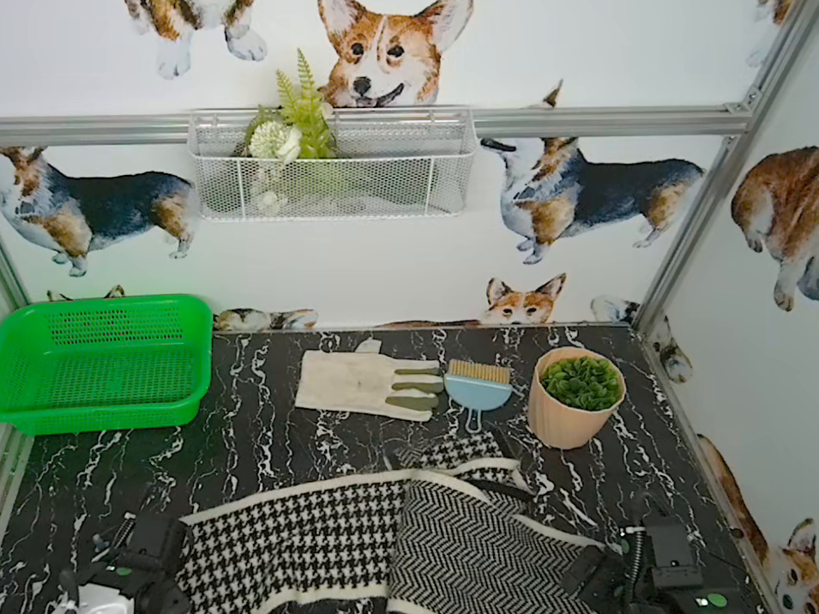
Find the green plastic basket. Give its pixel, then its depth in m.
(47, 365), 1.185 m
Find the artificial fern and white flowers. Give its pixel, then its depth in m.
(295, 133), 0.832 m
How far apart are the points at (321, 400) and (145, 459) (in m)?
0.316
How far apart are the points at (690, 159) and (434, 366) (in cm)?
52.6
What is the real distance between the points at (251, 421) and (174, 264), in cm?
31.6
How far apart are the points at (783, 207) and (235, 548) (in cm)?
94.0
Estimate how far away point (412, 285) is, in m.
1.219
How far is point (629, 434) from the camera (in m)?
1.088
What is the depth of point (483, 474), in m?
0.982
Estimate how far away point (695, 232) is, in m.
1.088
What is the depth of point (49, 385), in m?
1.162
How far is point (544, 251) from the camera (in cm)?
116.0
